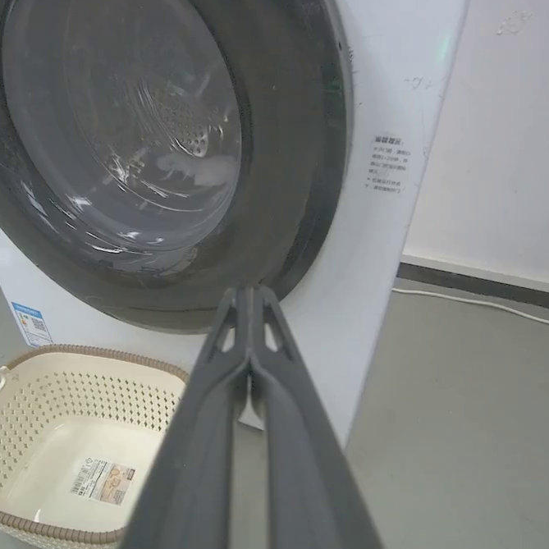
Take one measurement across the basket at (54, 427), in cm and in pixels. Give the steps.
Actual size ~ 24.7 cm
Edges: (10, 534), (88, 347)
Size in the image = sqrt((88 - 10)**2 + (534 - 347)**2) = 203 px
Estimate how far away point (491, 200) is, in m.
0.81
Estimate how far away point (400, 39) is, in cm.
28.4
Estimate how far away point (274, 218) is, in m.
0.35
